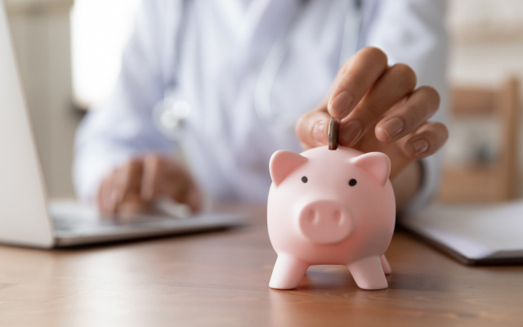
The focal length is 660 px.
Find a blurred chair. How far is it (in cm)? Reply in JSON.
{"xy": [506, 159], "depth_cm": 151.9}
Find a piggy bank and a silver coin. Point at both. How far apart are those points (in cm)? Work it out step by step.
Piggy bank: pixel (331, 213), depth ≈ 42.9 cm
Silver coin: pixel (333, 132), depth ≈ 45.8 cm
Difference in the image plane ≈ 5.4 cm
Depth difference = 45.8 - 42.9 = 2.9 cm
Straight-line distance = sqrt(difference in the image plane^2 + depth difference^2) = sqrt(5.4^2 + 2.9^2) = 6.1 cm
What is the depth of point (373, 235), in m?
0.438
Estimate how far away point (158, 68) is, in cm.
110.8
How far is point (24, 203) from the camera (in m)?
0.540
